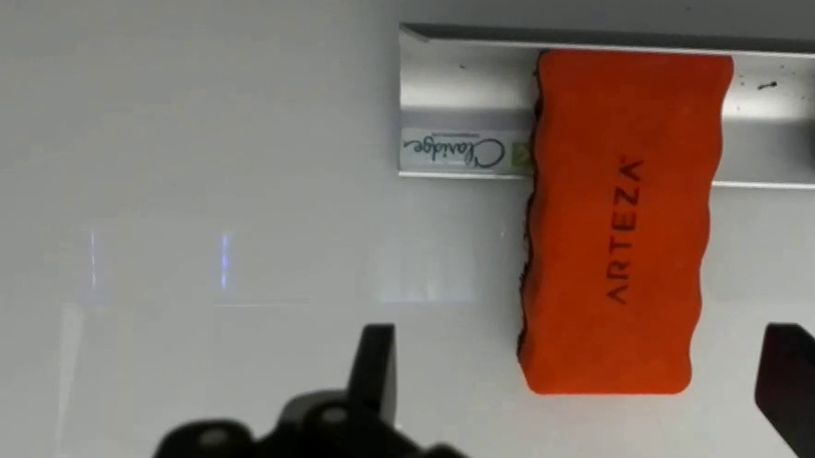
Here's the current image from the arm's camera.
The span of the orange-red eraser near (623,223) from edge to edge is 5.6 centimeters.
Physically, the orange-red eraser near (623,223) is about 10.6 centimeters in length.
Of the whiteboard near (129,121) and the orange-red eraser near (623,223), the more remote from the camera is the whiteboard.
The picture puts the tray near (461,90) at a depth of 23.6 centimeters.
